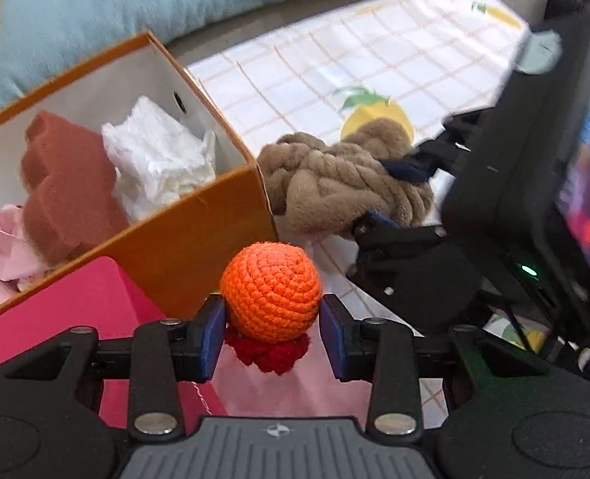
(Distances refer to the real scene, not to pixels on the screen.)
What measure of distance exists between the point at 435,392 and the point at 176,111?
13.42 inches

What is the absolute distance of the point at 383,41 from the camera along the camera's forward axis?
455mm

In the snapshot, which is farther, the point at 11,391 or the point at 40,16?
the point at 40,16

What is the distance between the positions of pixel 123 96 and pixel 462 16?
46.7 cm

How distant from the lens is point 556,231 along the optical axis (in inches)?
3.22

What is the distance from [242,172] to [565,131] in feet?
0.528

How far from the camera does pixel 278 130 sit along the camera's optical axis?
0.394m

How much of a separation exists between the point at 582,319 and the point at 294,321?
9.8cm

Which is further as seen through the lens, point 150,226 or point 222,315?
point 150,226

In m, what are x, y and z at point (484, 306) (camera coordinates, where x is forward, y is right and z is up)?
(0.150, 0.076, -0.028)

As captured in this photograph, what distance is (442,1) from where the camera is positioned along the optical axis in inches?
19.65

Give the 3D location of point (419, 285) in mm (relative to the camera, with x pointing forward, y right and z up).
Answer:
(169, 54, -20)

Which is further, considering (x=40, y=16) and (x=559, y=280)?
(x=40, y=16)

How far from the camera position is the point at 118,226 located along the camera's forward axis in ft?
0.863

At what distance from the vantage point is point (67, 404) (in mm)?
61

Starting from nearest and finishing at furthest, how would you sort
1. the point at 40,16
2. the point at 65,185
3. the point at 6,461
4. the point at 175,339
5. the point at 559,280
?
the point at 6,461, the point at 559,280, the point at 175,339, the point at 65,185, the point at 40,16

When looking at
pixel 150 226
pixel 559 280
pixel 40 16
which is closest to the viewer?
pixel 559 280

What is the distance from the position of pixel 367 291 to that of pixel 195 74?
0.380 m

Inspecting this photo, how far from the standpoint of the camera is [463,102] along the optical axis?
390 millimetres

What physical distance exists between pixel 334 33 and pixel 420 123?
0.183 m

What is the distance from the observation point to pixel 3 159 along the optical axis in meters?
0.314

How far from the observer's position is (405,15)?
0.479 meters

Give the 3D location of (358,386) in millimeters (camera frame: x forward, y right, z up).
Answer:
(259, 43, -99)
